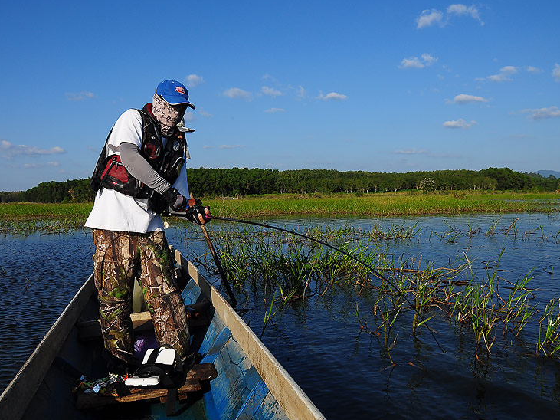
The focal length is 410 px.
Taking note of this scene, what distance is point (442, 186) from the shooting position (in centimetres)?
5693

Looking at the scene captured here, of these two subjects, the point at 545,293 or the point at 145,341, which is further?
the point at 545,293

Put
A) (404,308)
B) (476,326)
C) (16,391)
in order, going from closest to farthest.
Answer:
(16,391) < (476,326) < (404,308)

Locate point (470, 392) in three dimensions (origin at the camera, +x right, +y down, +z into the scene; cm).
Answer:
(187, 179, 411)

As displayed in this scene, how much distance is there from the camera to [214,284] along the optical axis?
7903mm

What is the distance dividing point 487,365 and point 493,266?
16.2 ft

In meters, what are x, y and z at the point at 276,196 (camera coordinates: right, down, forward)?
(-0.43, -1.43, 43.09)

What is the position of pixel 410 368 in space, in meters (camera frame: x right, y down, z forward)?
(1.45, 1.76, 4.61)

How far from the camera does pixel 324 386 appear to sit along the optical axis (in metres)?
4.28

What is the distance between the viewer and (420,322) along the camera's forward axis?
18.8 feet

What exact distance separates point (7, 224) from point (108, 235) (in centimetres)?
2032

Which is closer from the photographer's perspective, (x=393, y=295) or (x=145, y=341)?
(x=145, y=341)

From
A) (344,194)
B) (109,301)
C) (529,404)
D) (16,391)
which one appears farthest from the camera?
(344,194)

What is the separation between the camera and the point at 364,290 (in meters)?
7.51

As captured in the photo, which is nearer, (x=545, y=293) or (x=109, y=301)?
(x=109, y=301)

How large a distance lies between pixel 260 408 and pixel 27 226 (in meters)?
19.3

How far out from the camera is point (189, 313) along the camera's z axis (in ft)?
14.4

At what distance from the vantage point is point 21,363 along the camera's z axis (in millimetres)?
4773

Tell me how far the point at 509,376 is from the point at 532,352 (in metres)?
0.75

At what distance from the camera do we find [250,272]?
783 centimetres

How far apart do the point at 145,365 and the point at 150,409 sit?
1.19 ft

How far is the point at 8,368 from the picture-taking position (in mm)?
4638

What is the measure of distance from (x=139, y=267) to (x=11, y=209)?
86.6 feet
